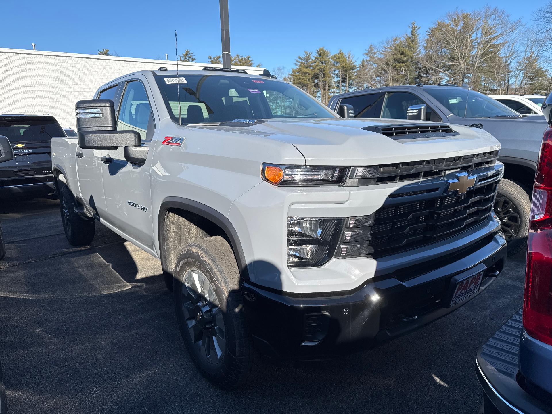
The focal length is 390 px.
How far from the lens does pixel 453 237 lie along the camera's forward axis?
90.2 inches

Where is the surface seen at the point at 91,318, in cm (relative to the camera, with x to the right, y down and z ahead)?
(-154, 93, 324)

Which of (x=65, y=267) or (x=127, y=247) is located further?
(x=127, y=247)

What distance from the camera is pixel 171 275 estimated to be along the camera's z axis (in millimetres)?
2834

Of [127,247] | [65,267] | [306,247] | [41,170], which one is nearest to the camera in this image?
[306,247]

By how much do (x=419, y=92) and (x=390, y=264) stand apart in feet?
13.7

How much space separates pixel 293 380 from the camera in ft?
7.98

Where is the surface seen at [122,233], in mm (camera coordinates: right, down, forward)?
(-1443, 247, 3650)

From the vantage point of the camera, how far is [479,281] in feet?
7.50

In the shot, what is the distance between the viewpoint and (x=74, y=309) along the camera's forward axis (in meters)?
3.42

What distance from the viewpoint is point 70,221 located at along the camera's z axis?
5055mm

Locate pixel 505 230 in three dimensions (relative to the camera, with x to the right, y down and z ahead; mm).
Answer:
(2501, 255, 4234)

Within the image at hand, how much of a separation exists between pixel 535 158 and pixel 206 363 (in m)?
3.74

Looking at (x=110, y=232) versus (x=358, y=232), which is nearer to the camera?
(x=358, y=232)

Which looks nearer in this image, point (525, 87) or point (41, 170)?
point (41, 170)

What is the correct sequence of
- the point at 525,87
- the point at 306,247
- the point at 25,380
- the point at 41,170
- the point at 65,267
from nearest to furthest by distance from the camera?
the point at 306,247 < the point at 25,380 < the point at 65,267 < the point at 41,170 < the point at 525,87

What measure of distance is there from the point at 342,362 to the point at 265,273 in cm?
118

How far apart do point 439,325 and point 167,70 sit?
310cm

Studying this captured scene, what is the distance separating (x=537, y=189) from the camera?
1259 mm

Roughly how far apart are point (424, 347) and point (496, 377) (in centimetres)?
158

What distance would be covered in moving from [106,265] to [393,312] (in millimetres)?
3707

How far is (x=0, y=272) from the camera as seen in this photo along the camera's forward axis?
439cm

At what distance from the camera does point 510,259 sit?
4469 millimetres
